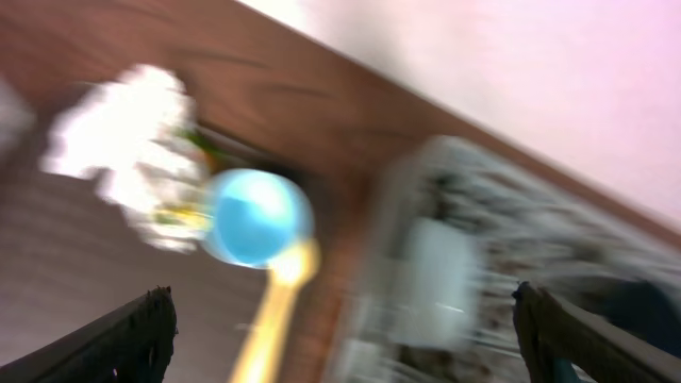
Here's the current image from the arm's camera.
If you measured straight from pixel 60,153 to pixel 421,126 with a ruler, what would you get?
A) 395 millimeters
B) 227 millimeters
A) 395 millimeters
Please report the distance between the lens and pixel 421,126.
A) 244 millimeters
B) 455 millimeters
B) 455 millimeters
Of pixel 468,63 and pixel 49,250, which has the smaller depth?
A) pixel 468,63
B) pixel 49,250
B) pixel 49,250
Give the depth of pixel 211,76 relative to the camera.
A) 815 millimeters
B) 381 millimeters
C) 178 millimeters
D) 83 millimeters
B) 381 millimeters
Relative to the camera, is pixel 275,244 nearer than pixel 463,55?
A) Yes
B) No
A) Yes
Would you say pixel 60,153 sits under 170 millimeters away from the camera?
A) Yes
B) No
B) No
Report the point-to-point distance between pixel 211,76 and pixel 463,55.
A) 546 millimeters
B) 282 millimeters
B) 282 millimeters
